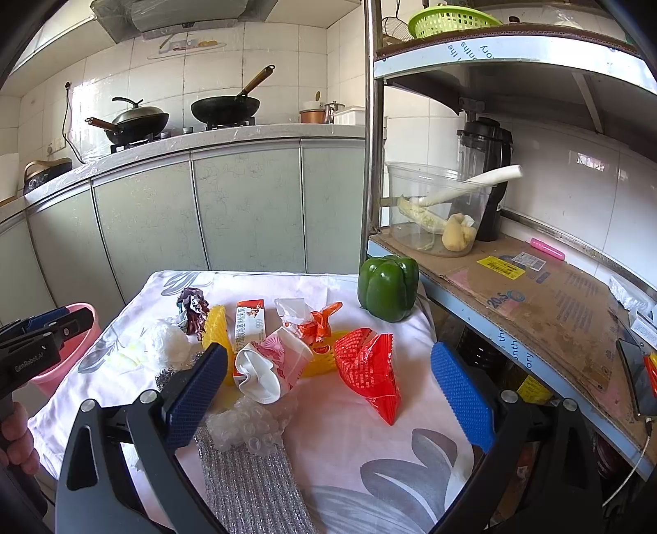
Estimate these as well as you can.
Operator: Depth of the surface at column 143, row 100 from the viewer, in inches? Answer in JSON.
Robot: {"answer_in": 32.6}
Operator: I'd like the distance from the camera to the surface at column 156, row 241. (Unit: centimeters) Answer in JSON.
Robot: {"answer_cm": 74.1}
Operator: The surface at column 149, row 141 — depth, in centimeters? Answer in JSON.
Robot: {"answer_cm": 74.3}
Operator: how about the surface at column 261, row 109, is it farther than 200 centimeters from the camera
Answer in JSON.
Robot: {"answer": false}
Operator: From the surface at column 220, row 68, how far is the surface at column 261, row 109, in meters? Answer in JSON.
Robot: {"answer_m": 0.361}
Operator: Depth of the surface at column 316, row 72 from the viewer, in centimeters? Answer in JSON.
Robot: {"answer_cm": 117.8}
